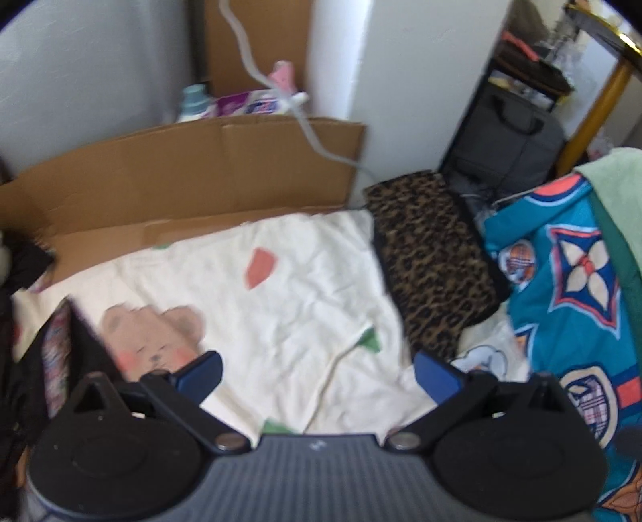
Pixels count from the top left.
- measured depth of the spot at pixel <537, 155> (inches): 26.3
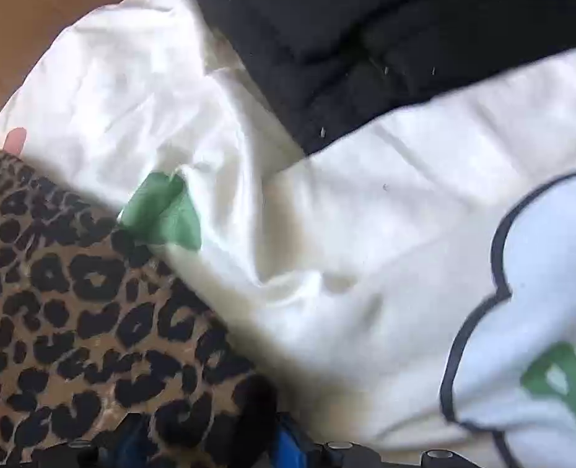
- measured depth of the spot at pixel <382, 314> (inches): 6.2
